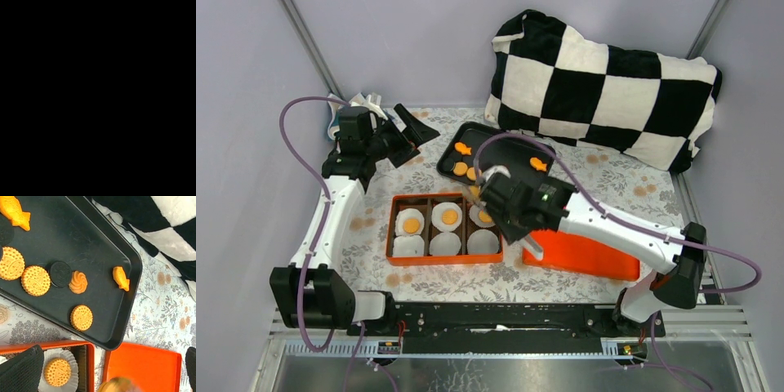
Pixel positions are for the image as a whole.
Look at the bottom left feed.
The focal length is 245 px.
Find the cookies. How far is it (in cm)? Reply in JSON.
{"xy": [36, 280], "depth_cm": 38.5}
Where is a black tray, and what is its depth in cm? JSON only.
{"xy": [64, 231], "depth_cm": 44.0}
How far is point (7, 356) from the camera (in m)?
0.353
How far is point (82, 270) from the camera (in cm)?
47.1
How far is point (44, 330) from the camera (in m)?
0.411
